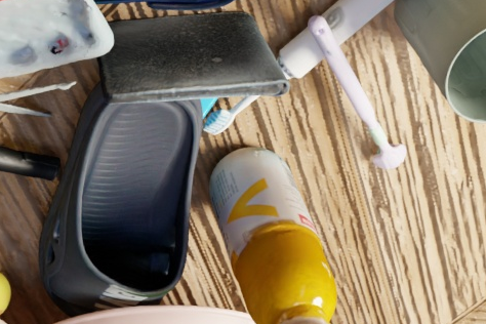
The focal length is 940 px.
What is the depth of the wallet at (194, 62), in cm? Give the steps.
Edges: (99, 61), (273, 52)
True span ≈ 11.8 cm
Span in pixels = √((273 - 99)² + (61 - 52)²) = 174 px
Distance = focal length · true span / span in pixels = 940 · 11.8 / 174 = 63.7 cm
